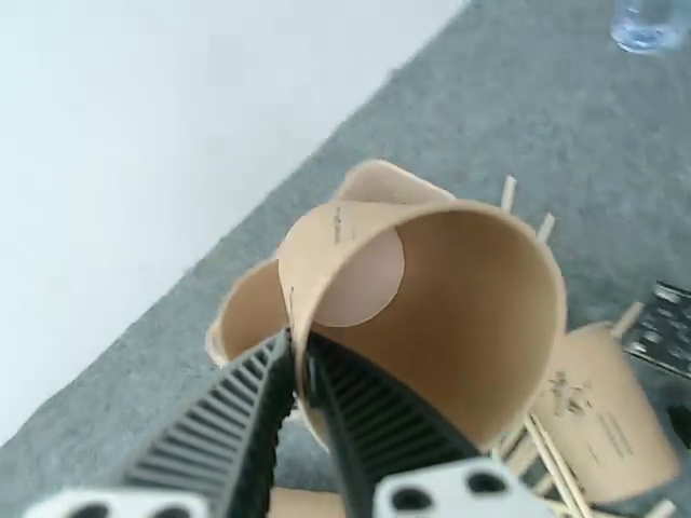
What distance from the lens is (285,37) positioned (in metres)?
0.394

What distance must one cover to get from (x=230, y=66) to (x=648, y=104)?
336mm

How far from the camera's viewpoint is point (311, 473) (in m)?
0.341

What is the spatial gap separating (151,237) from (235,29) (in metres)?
0.197

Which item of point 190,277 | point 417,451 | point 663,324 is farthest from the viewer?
point 190,277

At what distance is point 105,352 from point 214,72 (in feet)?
0.799

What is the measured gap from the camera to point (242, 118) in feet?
1.390

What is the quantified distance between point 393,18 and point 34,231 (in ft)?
1.167

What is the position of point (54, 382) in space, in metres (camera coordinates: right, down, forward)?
(-0.242, 0.115, 0.430)

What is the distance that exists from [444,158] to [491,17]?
0.159m

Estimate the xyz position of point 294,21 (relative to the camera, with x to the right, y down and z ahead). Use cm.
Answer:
(-3.0, -18.1, 38.9)

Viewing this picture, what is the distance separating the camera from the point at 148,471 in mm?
82

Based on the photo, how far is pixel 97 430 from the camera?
38.4 cm

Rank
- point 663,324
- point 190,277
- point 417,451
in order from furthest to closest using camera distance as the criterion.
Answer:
point 190,277 → point 663,324 → point 417,451

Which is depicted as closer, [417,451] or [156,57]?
[417,451]

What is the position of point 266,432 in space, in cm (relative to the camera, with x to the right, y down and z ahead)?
(-1.3, 3.6, 9.8)

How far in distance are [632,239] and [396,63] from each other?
0.853 ft

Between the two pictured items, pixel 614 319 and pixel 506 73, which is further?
pixel 506 73

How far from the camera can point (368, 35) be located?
43.9cm

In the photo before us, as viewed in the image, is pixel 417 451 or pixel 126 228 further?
pixel 126 228

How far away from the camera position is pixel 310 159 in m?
0.446

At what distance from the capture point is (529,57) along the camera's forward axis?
1.428 ft

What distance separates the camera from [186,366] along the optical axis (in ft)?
1.294
